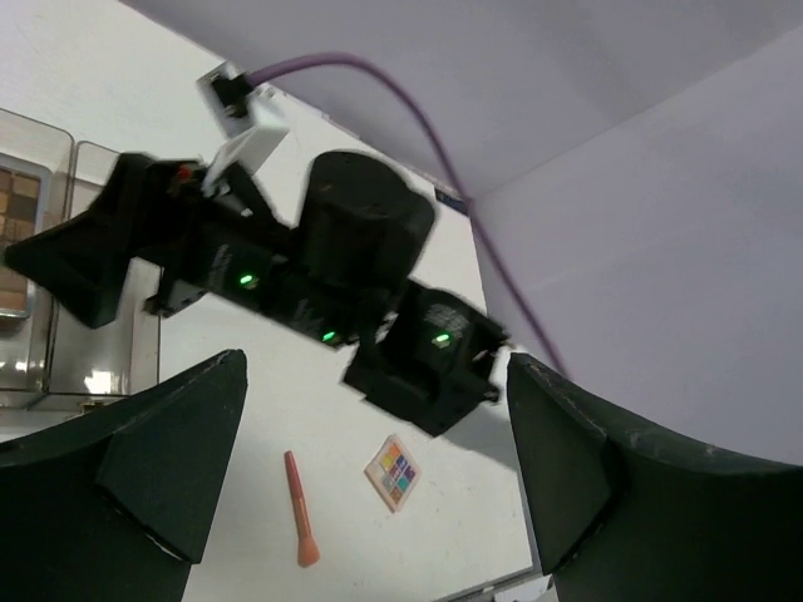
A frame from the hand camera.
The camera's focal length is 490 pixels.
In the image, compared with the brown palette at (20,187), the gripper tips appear lower.
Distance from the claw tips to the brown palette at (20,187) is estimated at 0.41 m.
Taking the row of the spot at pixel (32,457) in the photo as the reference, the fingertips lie above it.
